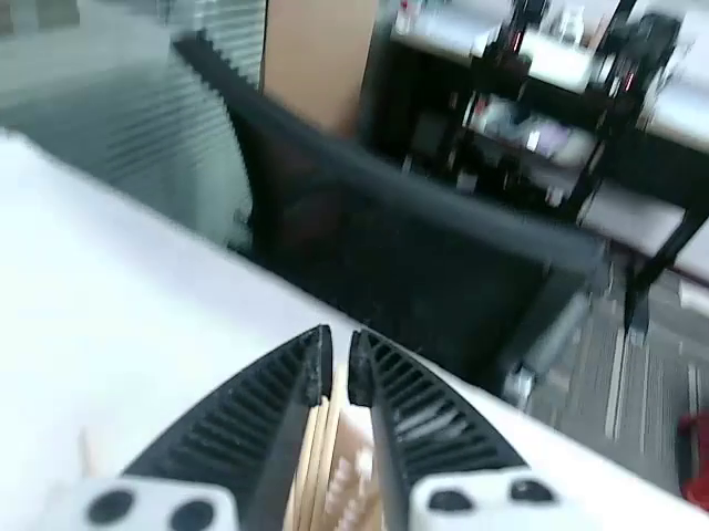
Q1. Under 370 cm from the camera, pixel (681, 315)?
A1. Yes

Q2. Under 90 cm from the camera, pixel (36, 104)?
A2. Yes

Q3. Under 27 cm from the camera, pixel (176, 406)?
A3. No

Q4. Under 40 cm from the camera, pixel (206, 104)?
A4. No

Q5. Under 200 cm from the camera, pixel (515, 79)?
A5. Yes

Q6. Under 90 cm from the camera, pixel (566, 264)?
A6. Yes

